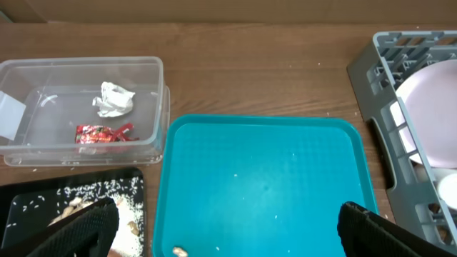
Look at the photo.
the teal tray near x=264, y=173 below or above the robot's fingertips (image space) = above
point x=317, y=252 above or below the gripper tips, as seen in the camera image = below
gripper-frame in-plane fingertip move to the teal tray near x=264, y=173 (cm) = right: 7, then down: 21
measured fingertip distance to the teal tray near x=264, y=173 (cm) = 38
